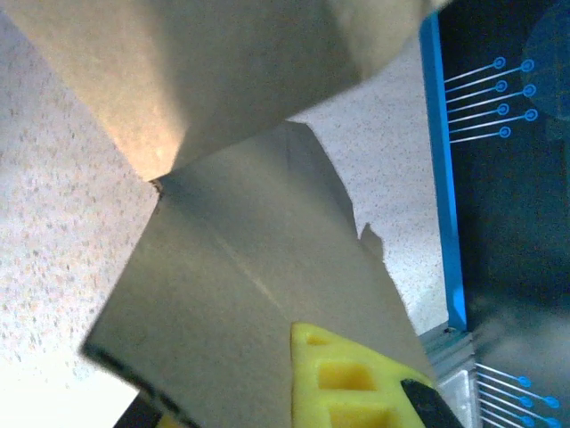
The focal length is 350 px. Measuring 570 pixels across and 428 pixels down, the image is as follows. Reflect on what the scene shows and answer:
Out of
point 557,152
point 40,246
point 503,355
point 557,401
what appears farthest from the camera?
point 503,355

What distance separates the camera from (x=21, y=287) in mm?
309

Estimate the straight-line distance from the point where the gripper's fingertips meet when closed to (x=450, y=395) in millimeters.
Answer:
685

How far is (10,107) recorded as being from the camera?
0.997ft

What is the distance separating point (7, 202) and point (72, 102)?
4.25 inches

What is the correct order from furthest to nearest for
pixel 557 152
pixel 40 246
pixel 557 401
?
1. pixel 557 401
2. pixel 557 152
3. pixel 40 246

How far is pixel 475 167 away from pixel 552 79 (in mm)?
165

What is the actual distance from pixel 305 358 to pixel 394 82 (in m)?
0.565

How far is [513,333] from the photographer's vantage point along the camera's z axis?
1.942ft

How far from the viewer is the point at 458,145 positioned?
62.5 cm

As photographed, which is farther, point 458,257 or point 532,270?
point 458,257

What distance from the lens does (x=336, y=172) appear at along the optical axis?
0.493m

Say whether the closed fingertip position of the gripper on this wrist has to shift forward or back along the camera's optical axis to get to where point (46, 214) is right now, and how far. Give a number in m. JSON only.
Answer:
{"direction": "forward", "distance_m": 0.225}

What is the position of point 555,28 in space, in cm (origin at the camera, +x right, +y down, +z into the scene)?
(37.8, -25.9, 48.1)

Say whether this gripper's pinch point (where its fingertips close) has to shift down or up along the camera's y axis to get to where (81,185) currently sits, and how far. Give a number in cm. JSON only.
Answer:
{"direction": "up", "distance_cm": 6.2}

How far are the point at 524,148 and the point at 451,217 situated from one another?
6.44 inches

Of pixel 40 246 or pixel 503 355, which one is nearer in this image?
pixel 40 246

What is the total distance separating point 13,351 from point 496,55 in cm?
73.3

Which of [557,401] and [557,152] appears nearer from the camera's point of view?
[557,152]

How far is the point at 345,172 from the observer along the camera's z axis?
0.500 m

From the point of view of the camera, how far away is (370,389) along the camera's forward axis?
0.205 ft

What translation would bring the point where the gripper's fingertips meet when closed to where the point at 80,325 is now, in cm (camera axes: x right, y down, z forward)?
(-19.9, 7.4, 23.9)

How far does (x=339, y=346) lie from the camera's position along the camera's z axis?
2.93 inches

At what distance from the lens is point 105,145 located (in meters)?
0.343

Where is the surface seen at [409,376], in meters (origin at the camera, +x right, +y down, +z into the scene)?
(0.023, 0.030, 0.063)

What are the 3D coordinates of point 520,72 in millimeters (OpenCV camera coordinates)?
(361, -215, 525)

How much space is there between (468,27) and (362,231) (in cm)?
39.6
